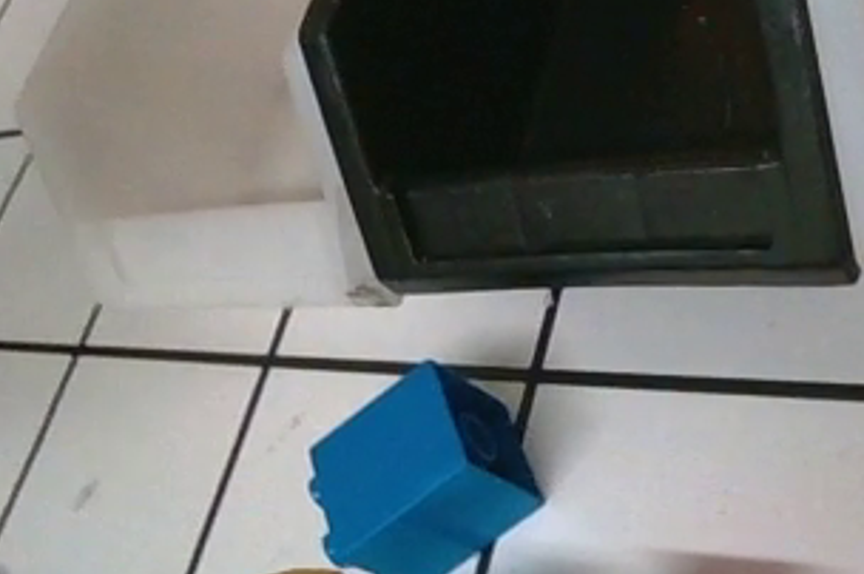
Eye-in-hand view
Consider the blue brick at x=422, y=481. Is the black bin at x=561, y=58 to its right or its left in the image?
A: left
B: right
B
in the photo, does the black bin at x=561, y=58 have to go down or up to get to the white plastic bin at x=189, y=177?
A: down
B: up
A
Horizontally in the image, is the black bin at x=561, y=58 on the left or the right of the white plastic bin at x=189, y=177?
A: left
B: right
B
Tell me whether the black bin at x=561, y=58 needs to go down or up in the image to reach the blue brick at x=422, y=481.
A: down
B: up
A
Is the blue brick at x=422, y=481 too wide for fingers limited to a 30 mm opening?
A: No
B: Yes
B
